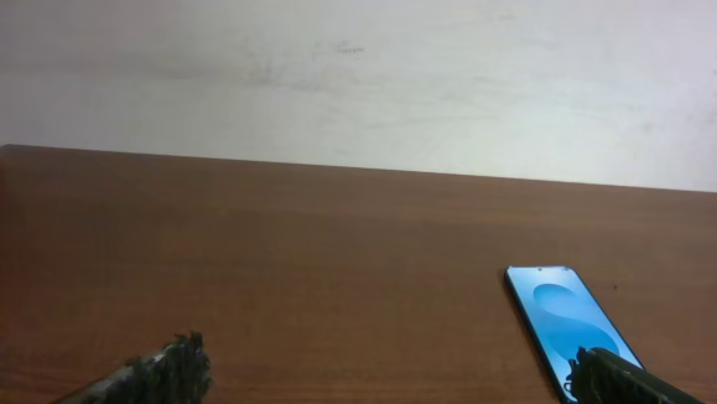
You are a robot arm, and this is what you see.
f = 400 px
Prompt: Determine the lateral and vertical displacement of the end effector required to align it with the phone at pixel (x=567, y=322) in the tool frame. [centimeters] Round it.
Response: right: 15, then down: 16

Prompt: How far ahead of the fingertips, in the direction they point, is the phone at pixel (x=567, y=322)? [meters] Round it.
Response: 0.20

